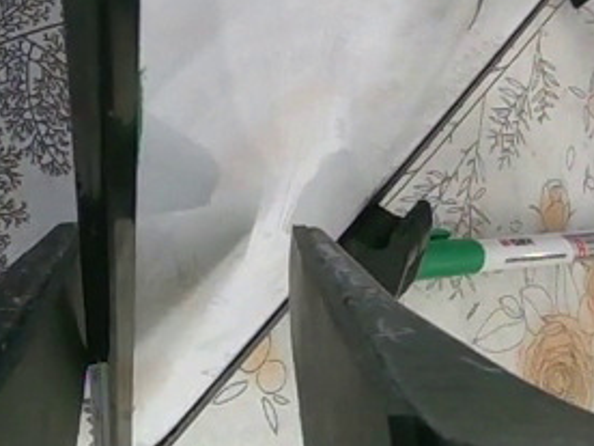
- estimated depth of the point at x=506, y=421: 0.076 m
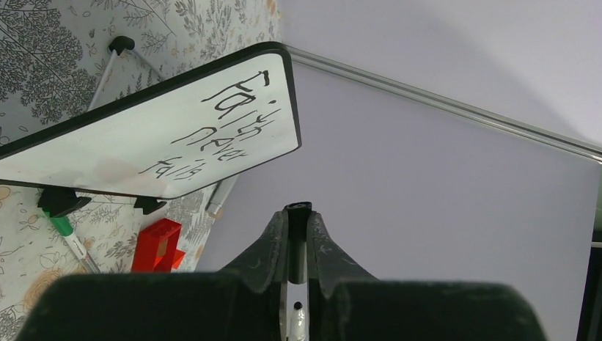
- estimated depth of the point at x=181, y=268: 0.676 m
